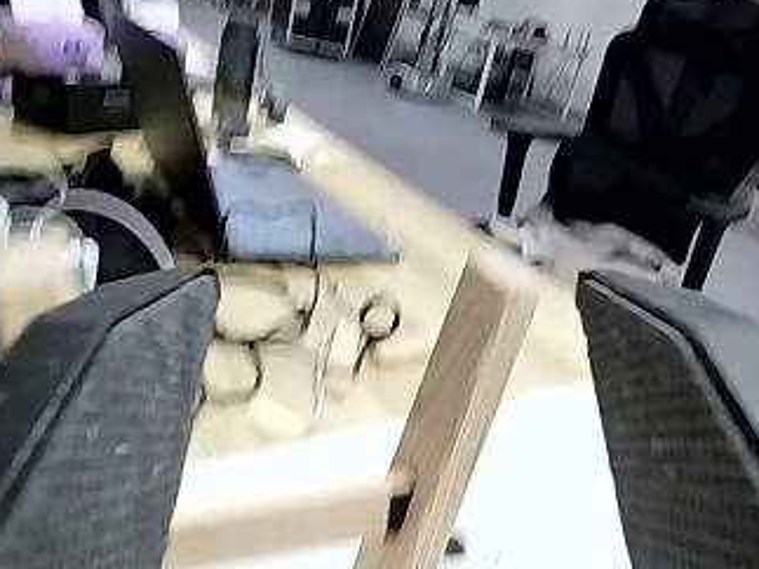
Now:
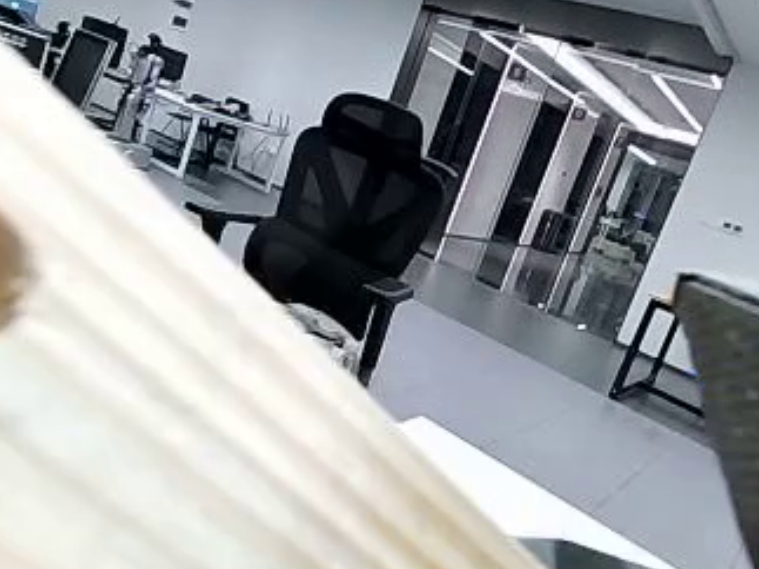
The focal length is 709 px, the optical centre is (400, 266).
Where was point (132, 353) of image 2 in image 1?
out of view
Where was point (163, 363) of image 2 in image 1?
out of view
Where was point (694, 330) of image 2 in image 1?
on the gripper
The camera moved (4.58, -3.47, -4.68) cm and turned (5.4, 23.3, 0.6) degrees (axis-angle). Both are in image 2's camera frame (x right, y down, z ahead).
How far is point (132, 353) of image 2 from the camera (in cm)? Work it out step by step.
Match in image 1: out of view, so can't triangulate
Depth by eye ≈ 4.3 cm
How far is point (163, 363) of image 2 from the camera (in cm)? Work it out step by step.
Match in image 1: out of view, so can't triangulate
Depth by eye ≈ 4.5 cm
